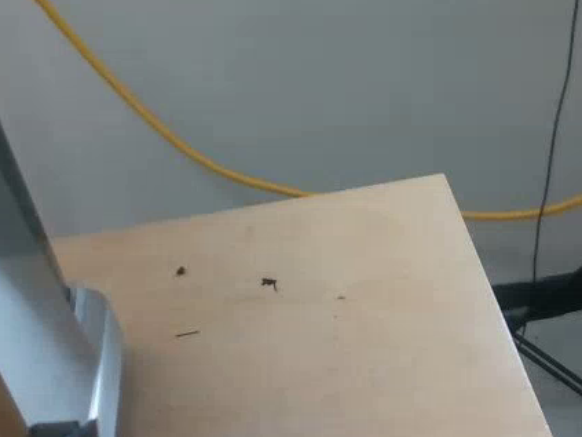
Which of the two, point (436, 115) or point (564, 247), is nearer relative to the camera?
point (436, 115)

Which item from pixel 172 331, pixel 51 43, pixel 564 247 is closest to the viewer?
pixel 172 331

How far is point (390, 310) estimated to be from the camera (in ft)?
1.96

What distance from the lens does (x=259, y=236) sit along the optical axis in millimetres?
684

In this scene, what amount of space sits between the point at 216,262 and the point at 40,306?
0.776 feet

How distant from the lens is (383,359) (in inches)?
22.12

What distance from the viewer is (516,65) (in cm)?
119.0

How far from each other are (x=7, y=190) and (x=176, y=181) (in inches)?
32.53

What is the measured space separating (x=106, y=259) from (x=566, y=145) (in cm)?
84.1

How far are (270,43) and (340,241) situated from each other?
533 millimetres

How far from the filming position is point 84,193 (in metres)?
1.25

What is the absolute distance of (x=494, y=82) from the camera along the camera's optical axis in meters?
1.20

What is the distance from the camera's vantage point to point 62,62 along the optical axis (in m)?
1.12

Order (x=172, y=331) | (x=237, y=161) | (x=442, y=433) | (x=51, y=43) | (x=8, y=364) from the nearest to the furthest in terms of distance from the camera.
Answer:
(x=8, y=364) → (x=442, y=433) → (x=172, y=331) → (x=51, y=43) → (x=237, y=161)

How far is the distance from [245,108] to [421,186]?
52.6 centimetres

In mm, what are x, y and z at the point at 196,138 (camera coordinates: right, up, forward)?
(-134, 113, 1214)

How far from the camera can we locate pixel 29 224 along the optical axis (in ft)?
1.47

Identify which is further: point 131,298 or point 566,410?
point 566,410

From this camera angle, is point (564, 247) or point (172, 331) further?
point (564, 247)

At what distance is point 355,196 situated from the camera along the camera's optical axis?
71.3 centimetres

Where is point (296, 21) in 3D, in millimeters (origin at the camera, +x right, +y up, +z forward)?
(8, 255, 1118)

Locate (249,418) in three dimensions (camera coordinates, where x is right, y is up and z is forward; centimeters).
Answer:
(-2.7, -12.8, 53.6)

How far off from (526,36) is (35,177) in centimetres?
71.3
